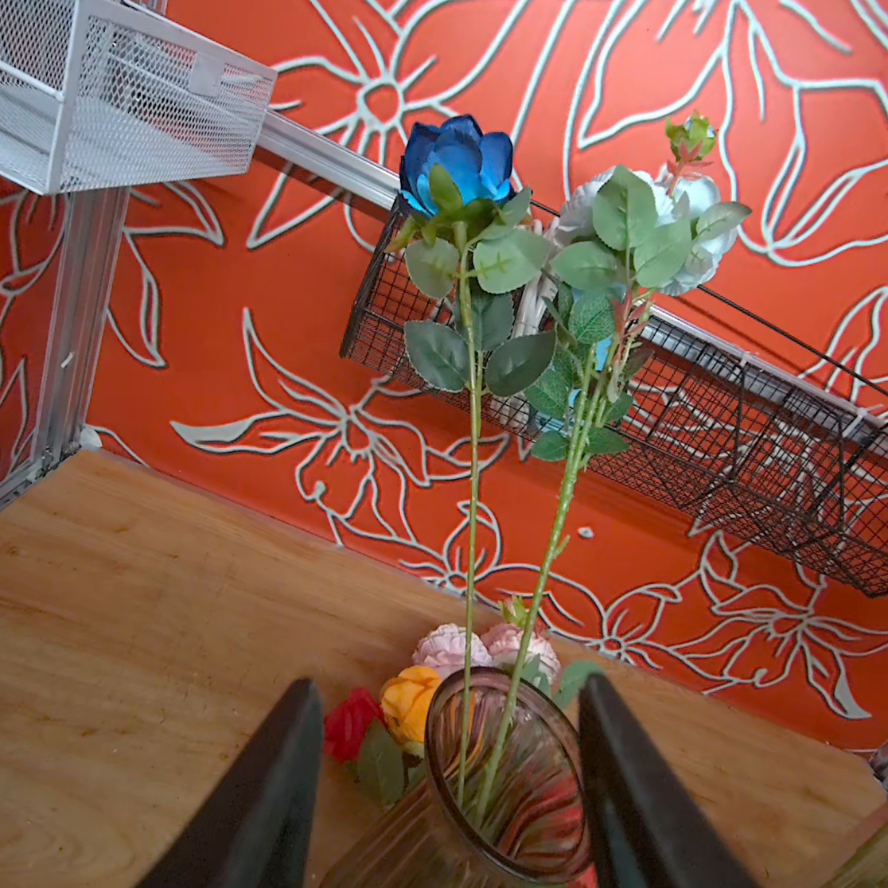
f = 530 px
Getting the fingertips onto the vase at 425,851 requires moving 0.8 cm left, 22.4 cm down and 8.3 cm forward.
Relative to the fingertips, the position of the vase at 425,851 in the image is lower.
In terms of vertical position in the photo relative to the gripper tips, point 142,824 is further down.
